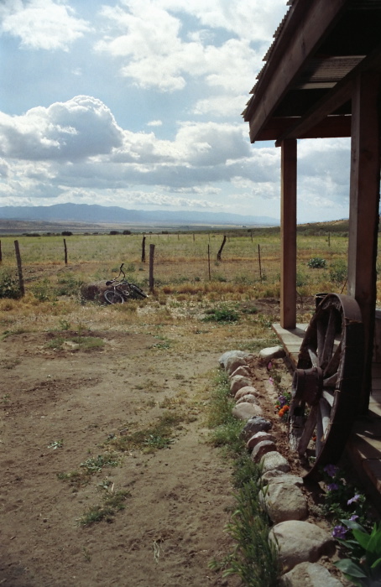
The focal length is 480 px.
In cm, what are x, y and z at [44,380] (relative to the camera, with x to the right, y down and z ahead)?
(-189, 112, 617)

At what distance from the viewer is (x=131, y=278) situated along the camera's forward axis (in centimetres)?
1550

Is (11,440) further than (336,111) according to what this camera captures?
No

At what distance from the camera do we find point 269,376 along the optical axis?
5.52 m

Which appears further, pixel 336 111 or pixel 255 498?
pixel 336 111

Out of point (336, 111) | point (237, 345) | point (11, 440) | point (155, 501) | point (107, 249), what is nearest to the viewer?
point (155, 501)

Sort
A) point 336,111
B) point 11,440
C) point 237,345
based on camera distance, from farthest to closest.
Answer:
point 237,345, point 336,111, point 11,440

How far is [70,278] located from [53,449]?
13785mm

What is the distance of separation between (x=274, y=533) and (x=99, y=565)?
1.04 metres

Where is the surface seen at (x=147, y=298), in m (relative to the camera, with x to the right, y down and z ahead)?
(-1.18, 0.13, 13.05)

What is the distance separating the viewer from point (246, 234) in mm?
71562

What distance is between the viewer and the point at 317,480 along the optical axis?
314cm

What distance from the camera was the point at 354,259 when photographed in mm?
3232

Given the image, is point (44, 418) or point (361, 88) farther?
point (44, 418)

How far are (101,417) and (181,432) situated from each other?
955mm

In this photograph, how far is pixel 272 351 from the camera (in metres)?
5.98

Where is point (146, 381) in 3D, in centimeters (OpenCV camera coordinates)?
(-56, 112, 606)

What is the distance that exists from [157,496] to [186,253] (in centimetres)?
2798

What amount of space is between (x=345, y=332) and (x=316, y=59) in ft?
6.77

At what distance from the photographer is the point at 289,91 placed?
15.1 feet

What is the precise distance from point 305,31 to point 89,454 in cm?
360

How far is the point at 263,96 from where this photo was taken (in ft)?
14.8

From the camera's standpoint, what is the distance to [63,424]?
4832mm
